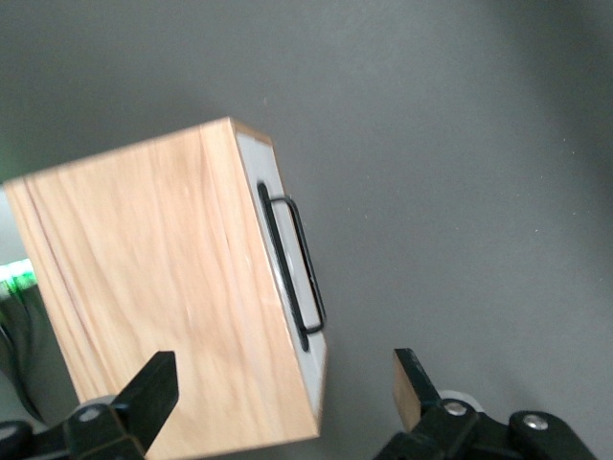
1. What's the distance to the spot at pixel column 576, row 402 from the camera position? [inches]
Somewhere near 23.2 in.
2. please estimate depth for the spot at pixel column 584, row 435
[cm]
59.5 cm from the camera.
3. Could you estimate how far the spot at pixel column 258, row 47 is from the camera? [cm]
I'd say 54.8 cm.
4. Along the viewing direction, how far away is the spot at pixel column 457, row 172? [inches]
21.7 in from the camera.
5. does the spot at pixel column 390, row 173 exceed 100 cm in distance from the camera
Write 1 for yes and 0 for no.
0
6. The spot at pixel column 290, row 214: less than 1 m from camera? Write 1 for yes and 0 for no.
1
